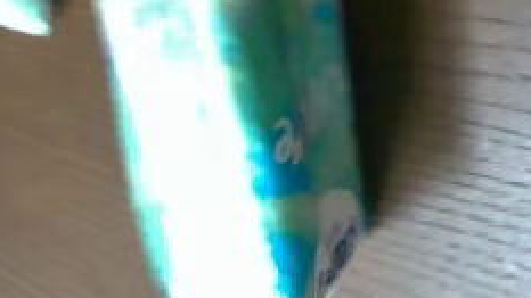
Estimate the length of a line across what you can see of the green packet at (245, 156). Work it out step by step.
Real size: about 4.8 cm
Edge pixels: (130, 178), (354, 137)
Size in pixels = sqrt((354 - 130)^2 + (178 - 137)^2) = 228 px
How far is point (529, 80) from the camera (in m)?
0.137
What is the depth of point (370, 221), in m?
0.171
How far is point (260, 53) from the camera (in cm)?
12.6
